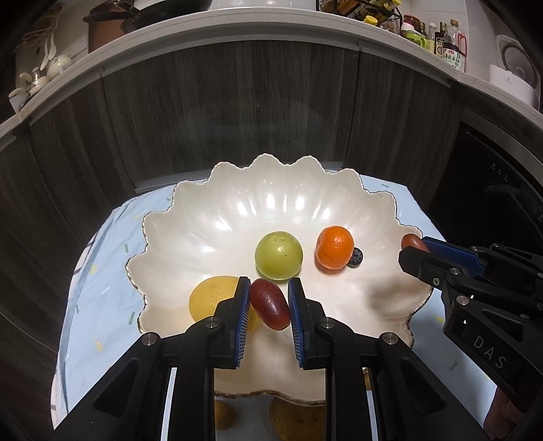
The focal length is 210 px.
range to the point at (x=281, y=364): 15 cm
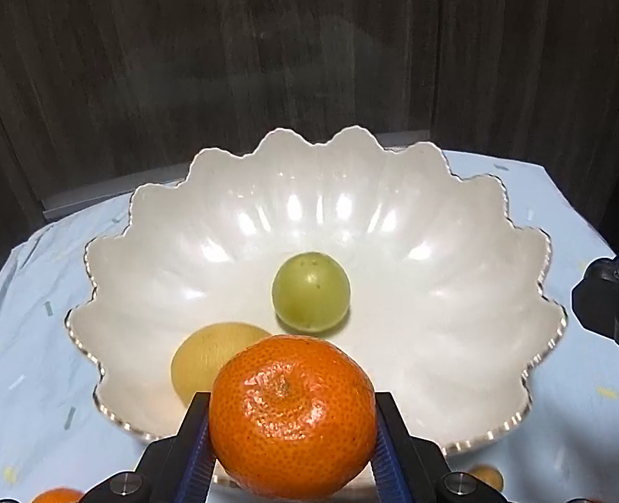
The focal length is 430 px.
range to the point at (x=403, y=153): 33 cm
